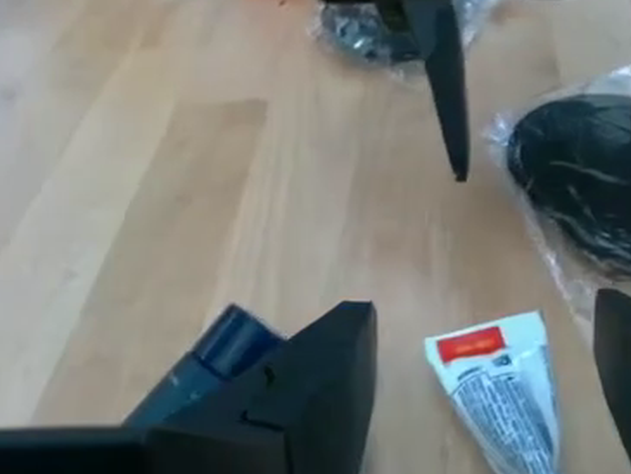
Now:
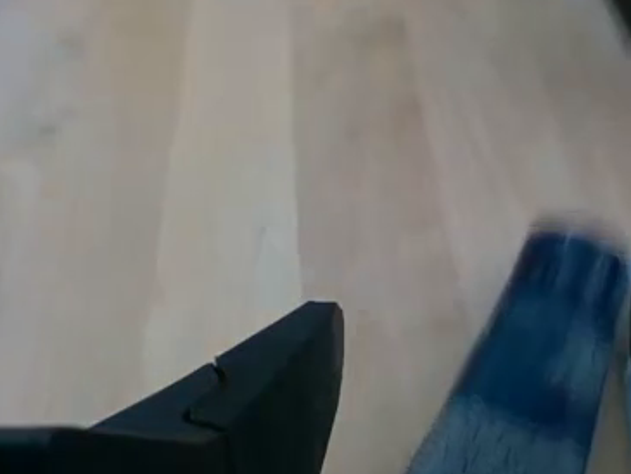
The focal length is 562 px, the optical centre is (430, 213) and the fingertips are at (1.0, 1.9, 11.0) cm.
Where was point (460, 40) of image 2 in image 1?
[302, 132]
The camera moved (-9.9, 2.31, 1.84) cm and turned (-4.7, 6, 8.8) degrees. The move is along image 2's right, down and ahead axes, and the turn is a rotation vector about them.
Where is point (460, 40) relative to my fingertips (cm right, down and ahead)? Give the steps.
In image 1: (302, 132)
Lens distortion: small
Without the rotation = (302, 132) rotated by (4.7, -6, -8.8) degrees = (221, 107)
Disparity in x = 221 − 460 = -239 px
Pixels from centre = 221 − 430 = -209 px
Depth = (focal length × move right − pixels from centre × move ahead) / disparity = (562 × (-9.9) − (-209) × 1.84) / (-239) = (-5563.8 − (-384.56)) / (-239) = -5179.24 / (-239) = 21.7 cm
Right of the camera = (x − centre x) × depth / focal length = (460 − 430) × 21.7 / 562 = 1.2 cm
Down from the camera = (y − centre y) × depth / focal length = (40 − 213) × 21.7 / 562 = -6.7 cm
From the fingertips = (right, down, depth) − fingertips = (1.2, -6.7, 21.7) − (1.0, 1.9, 11.0) = (0.2, -8.6, 10.7) cm
If I closed now, would that point be between the fingertips? no
